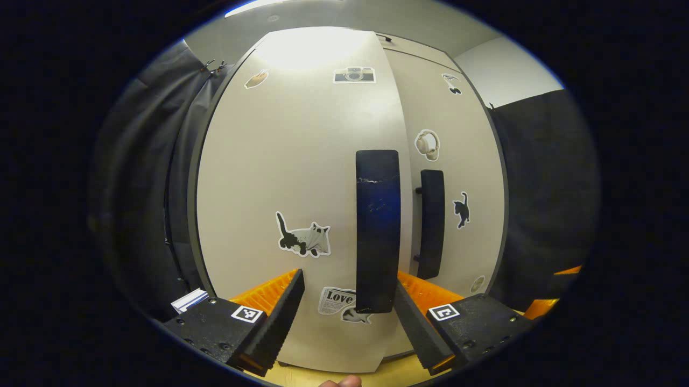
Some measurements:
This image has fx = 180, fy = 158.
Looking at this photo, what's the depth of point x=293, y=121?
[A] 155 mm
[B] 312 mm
[A] 155 mm

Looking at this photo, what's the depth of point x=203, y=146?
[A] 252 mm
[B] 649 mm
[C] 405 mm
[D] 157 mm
[D] 157 mm

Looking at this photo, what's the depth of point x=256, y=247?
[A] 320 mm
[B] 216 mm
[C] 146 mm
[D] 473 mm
[C] 146 mm

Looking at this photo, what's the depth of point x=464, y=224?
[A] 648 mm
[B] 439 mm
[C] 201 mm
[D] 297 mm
[C] 201 mm

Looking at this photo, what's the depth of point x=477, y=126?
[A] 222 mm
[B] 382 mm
[A] 222 mm

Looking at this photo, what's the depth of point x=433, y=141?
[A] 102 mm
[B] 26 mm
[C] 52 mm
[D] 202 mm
[D] 202 mm

